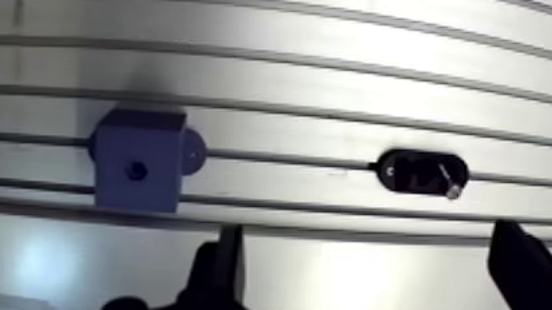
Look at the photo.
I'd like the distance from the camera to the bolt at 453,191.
0.515 metres.
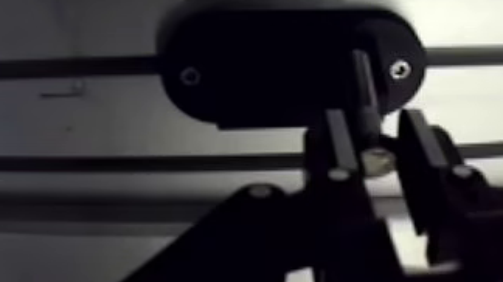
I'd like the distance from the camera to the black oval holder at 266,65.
0.224 metres.
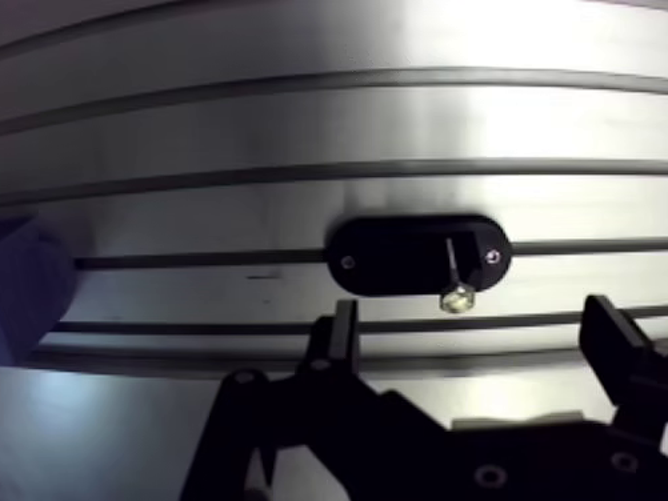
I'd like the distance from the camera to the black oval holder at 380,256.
0.282 metres.
